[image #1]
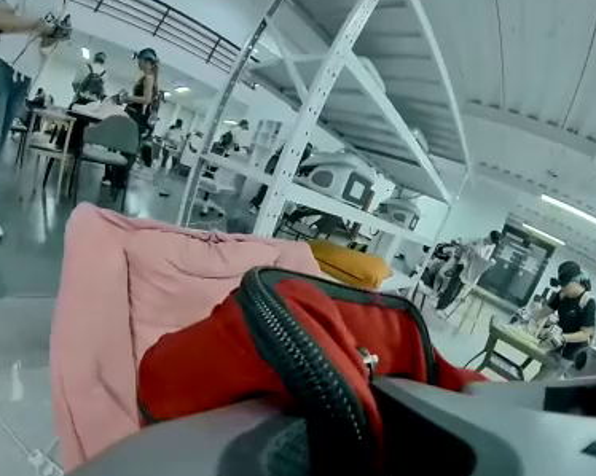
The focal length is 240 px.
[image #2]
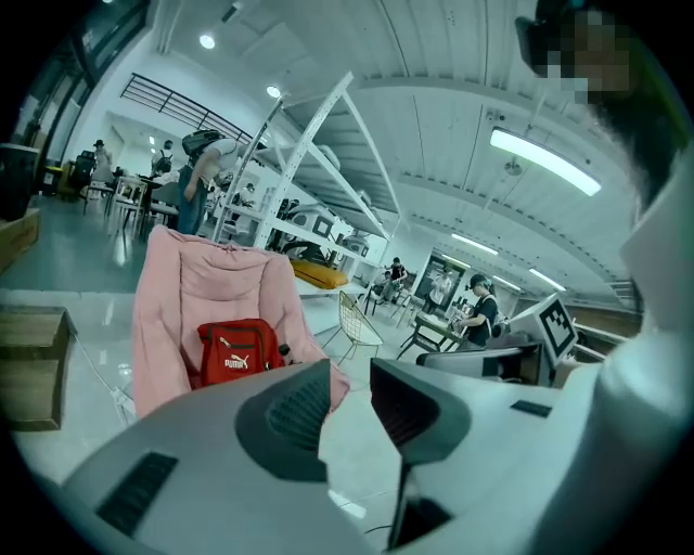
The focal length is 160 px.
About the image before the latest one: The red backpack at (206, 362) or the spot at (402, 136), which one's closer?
red backpack at (206, 362)

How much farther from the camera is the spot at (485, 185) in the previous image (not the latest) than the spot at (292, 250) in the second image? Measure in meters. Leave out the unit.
1.688

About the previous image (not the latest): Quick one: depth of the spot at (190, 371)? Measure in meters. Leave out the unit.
0.105

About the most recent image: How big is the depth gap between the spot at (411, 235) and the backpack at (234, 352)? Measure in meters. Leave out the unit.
4.147

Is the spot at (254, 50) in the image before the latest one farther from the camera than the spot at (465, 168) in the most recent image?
Nope.

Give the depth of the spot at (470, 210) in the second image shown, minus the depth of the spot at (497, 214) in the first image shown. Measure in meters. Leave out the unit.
-0.792

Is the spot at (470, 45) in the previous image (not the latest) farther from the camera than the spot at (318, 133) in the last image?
Yep.

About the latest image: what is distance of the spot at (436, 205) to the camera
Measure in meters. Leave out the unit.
3.195

